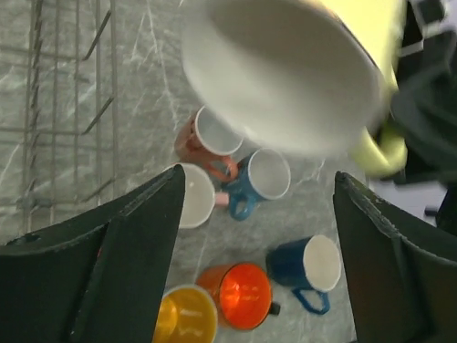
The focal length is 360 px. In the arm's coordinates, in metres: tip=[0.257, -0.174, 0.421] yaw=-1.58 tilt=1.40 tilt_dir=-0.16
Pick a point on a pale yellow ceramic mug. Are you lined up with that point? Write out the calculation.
Pale yellow ceramic mug: pixel (289, 44)
Where the gripper would land, going straight down: (54, 262)
Error right in the picture ≈ -0.011 m, ignoring height (the point only appears right of the landing spot because of the viewpoint)
Error up in the picture ≈ 0.045 m
Picture right, in the arm's axes = (cos(yaw), sin(yaw)) = (cos(-1.58), sin(-1.58)) = (-0.009, -1.000)
Picture up, in the arm's axes = (-sin(yaw), cos(yaw)) = (1.000, -0.009)
Move = error right × picture right + error up × picture up = -0.011 × (-0.009, -1.000) + 0.045 × (1.000, -0.009) = (0.045, 0.011) m
Target = tip + move = (0.257, -0.174) + (0.045, 0.011) = (0.302, -0.163) m
Distance to move = √(0.045² + 0.011²) = 0.046 m
Lined up (within 0.02 m)? 0.046 ≥ 0.02, so no
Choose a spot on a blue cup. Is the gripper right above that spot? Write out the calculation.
Blue cup: pixel (306, 265)
Where the gripper would land, going straight down: (54, 262)
Error right in the picture ≈ 0.313 m
Error up in the picture ≈ 0.015 m
Picture right, in the arm's axes = (cos(yaw), sin(yaw)) = (cos(-1.58), sin(-1.58)) = (-0.009, -1.000)
Picture up, in the arm's axes = (-sin(yaw), cos(yaw)) = (1.000, -0.009)
Move = error right × picture right + error up × picture up = 0.313 × (-0.009, -1.000) + 0.015 × (1.000, -0.009) = (0.012, -0.313) m
Target = tip + move = (0.257, -0.174) + (0.012, -0.313) = (0.269, -0.487) m
Distance to move = √(0.012² + (-0.313)²) = 0.313 m
Lined up (within 0.02 m)? 0.313 ≥ 0.02, so no
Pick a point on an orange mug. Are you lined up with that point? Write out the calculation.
Orange mug: pixel (206, 142)
Where the gripper would land, going straight down: (54, 262)
Error right in the picture ≈ 0.149 m
Error up in the picture ≈ 0.182 m
Picture right, in the arm's axes = (cos(yaw), sin(yaw)) = (cos(-1.58), sin(-1.58)) = (-0.009, -1.000)
Picture up, in the arm's axes = (-sin(yaw), cos(yaw)) = (1.000, -0.009)
Move = error right × picture right + error up × picture up = 0.149 × (-0.009, -1.000) + 0.182 × (1.000, -0.009) = (0.181, -0.151) m
Target = tip + move = (0.257, -0.174) + (0.181, -0.151) = (0.438, -0.325) m
Distance to move = √(0.181² + (-0.151)²) = 0.236 m
Lined up (within 0.02 m)? 0.236 ≥ 0.02, so no
